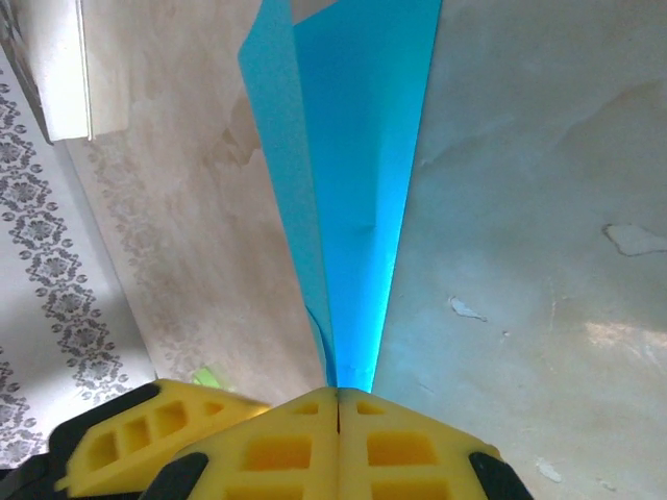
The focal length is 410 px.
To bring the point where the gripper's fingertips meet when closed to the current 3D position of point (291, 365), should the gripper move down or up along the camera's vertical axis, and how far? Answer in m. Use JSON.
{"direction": "down", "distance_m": 0.030}

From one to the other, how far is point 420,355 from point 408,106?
0.087 meters

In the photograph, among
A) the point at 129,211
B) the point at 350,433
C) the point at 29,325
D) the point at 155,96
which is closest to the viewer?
the point at 350,433

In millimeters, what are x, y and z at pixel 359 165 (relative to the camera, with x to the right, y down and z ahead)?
(8, -28, 129)

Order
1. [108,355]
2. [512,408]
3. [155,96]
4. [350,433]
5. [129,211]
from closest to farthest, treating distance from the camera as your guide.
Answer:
[350,433], [512,408], [155,96], [129,211], [108,355]

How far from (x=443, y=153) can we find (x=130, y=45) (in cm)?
24.7

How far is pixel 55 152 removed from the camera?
624 millimetres

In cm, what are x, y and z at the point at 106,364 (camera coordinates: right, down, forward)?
(-36.7, 17.7, 65.7)

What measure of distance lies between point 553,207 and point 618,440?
0.062 meters

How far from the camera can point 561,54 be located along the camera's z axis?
3.31 inches

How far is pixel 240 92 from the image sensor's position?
0.182 m

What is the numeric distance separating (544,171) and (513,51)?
1.10 inches

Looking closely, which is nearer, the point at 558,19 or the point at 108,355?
the point at 558,19

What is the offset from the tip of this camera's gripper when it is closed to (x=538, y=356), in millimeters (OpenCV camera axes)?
(56, -7, 19)

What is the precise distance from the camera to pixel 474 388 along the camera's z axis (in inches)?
5.32

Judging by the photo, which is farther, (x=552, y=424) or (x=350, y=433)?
(x=552, y=424)

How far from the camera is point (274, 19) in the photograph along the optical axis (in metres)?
0.146

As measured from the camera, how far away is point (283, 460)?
7.3cm

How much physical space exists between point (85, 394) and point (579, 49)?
758 millimetres

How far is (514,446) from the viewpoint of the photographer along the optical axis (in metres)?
0.130

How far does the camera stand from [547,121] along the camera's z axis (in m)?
0.091

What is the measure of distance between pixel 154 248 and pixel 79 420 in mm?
278

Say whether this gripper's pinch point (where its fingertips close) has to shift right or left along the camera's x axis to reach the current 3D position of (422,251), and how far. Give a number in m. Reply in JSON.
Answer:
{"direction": "right", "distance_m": 0.028}

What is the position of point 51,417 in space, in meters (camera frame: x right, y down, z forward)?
(-0.426, 0.246, 0.612)

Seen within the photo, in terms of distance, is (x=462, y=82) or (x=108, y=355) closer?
(x=462, y=82)

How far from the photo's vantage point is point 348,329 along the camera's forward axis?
0.140 meters

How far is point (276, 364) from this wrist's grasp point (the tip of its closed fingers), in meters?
0.172
